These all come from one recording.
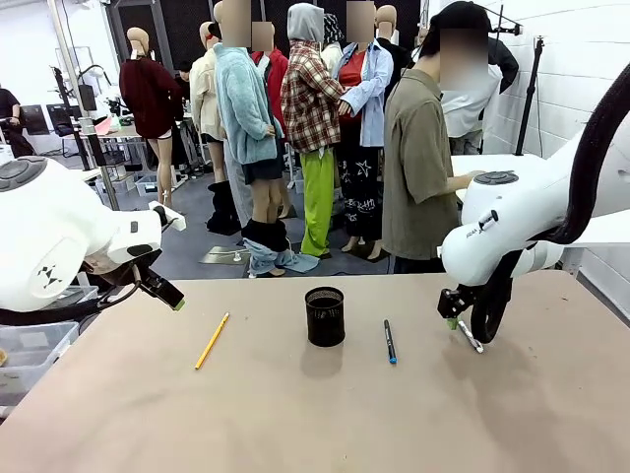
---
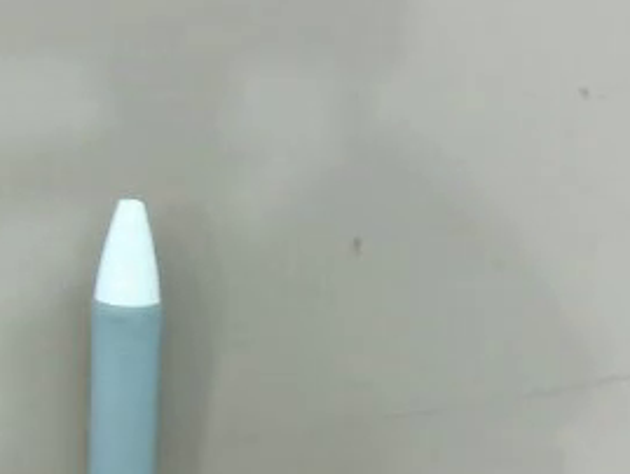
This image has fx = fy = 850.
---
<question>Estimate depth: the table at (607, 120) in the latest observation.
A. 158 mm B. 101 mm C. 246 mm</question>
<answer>A</answer>
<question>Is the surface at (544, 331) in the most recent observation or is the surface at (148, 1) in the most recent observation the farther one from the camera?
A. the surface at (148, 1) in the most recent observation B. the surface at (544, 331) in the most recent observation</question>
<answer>B</answer>
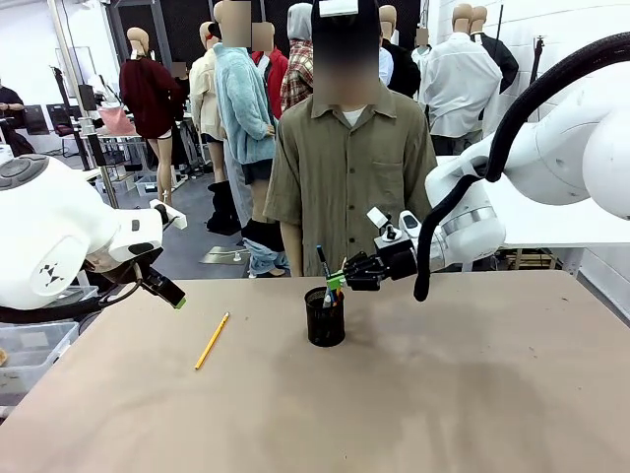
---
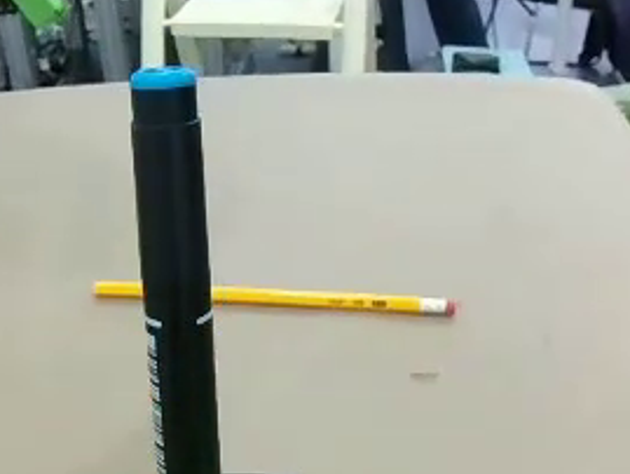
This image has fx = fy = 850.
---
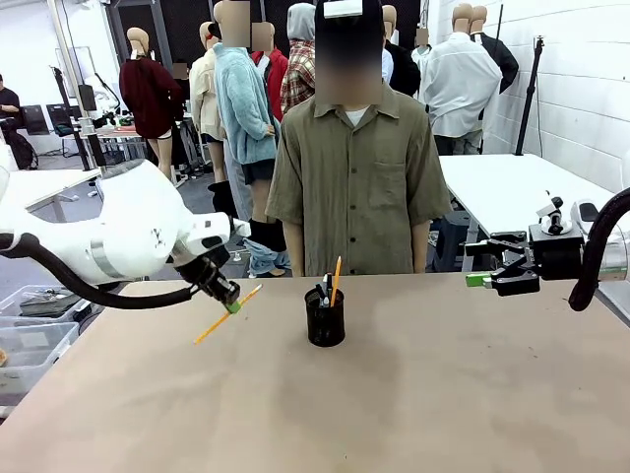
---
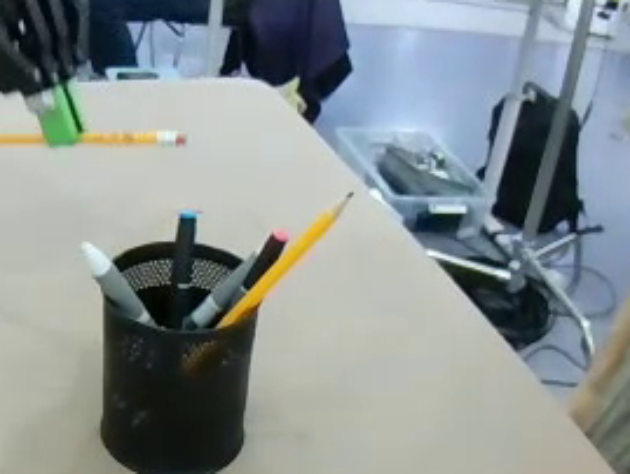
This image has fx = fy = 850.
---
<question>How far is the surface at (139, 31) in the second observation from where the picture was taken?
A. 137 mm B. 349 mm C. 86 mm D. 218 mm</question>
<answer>A</answer>
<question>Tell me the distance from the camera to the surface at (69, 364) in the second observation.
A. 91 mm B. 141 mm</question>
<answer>B</answer>
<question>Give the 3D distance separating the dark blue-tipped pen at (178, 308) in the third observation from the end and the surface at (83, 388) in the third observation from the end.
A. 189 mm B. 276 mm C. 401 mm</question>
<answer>B</answer>
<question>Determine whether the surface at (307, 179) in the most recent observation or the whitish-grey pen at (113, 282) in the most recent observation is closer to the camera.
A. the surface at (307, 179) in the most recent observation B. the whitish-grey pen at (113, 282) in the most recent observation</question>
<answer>B</answer>
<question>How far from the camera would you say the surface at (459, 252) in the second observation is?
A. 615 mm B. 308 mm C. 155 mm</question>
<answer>C</answer>
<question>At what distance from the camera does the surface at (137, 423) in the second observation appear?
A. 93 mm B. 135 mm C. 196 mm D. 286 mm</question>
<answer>B</answer>
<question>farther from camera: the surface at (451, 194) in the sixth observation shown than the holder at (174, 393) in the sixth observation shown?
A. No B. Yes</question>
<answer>B</answer>
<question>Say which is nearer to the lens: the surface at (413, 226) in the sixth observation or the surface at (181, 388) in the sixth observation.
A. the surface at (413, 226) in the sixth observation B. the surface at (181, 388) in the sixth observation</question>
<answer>B</answer>
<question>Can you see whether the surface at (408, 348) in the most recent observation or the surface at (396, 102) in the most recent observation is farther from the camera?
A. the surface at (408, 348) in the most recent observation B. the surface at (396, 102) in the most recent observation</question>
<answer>B</answer>
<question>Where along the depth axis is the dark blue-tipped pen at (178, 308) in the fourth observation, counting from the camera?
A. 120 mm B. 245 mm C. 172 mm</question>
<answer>A</answer>
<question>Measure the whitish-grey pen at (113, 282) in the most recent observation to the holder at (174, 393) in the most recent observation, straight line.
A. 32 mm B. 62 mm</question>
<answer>B</answer>
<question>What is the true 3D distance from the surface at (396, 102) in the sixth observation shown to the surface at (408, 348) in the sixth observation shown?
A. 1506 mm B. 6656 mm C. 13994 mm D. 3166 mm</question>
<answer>D</answer>
